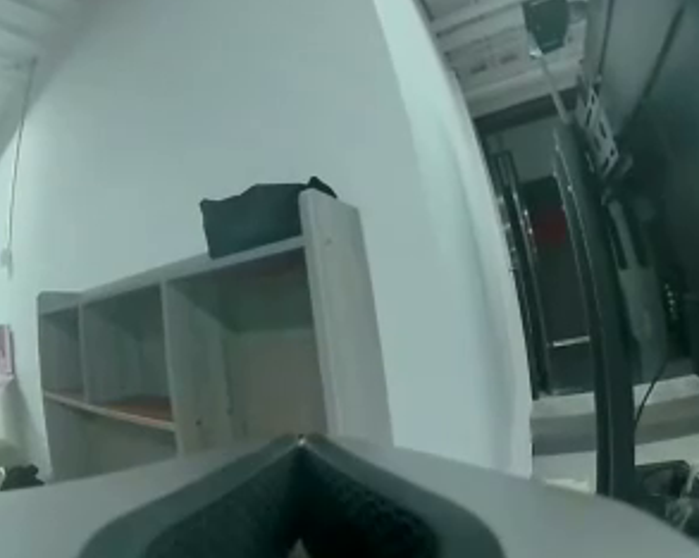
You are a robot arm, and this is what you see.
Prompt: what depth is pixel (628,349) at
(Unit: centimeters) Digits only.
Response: 62.3

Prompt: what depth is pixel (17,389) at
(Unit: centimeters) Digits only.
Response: 118.7

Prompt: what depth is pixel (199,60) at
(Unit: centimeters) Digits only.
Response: 64.8

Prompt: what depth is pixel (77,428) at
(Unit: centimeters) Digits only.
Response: 78.1

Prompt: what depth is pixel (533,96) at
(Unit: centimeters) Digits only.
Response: 254.1

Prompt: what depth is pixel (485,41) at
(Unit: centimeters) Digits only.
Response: 211.3

